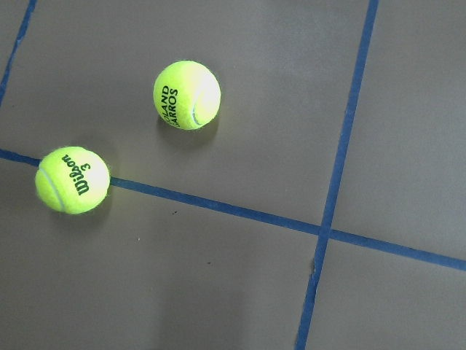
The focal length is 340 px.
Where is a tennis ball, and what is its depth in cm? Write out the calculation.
Position in the image: (186, 89)
Edge pixels: (186, 60), (186, 129)
Size in the image = 129 - 60 = 69 px
True size ≈ 6.5 cm
Distance from the camera = focal length · true size / size in the image = 340 · 6.5 / 69 = 32.0 cm
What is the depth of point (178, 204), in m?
0.366
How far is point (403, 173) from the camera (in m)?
0.351
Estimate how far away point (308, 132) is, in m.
0.364
